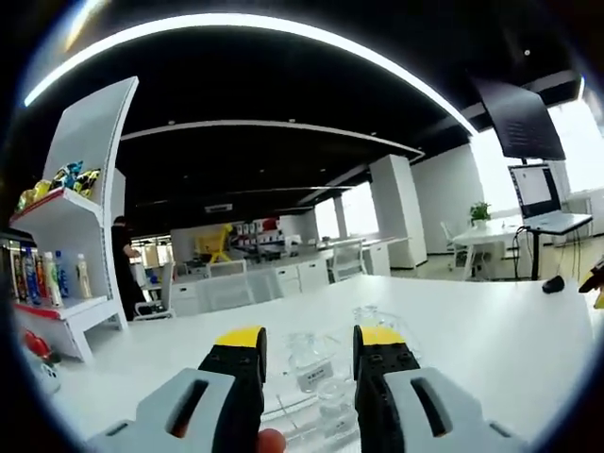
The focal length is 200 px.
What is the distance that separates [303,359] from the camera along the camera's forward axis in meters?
0.216

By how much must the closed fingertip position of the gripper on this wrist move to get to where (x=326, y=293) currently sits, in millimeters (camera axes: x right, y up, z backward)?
(90, -260, -821)

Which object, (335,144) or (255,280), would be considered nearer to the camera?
(255,280)

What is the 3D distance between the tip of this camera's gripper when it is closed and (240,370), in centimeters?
7.0

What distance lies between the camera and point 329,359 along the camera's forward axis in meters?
0.223

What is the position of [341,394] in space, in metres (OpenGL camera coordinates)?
(0.042, -0.211, -0.188)

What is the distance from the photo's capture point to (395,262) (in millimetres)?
4070

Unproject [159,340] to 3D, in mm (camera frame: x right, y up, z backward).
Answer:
(-524, -388, -472)

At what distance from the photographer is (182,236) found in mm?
5001

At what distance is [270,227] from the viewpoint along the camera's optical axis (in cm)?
542.9

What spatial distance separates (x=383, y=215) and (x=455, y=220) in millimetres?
1878

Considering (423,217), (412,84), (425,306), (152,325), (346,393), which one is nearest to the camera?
(346,393)

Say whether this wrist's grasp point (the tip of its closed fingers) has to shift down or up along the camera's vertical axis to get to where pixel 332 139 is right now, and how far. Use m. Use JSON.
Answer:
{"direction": "up", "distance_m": 1.706}

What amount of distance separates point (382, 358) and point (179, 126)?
2.898 metres

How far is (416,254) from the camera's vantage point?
3.878 metres

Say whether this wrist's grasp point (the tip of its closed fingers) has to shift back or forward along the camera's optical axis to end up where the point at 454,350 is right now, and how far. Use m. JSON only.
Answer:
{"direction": "forward", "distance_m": 0.142}

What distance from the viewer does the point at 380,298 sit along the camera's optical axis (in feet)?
2.340

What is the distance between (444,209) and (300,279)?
4035 millimetres

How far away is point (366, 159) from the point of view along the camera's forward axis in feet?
14.314

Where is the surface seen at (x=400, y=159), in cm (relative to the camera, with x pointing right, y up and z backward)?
(217.7, 166.6, -415.1)

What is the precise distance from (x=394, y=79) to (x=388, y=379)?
10.022ft

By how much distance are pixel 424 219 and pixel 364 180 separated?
1.939 m

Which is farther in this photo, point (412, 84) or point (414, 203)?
point (414, 203)

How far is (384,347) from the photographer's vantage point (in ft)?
0.230

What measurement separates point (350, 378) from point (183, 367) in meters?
0.420

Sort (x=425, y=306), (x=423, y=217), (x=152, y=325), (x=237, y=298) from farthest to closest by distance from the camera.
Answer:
1. (x=423, y=217)
2. (x=237, y=298)
3. (x=152, y=325)
4. (x=425, y=306)

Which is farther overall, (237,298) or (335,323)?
(237,298)
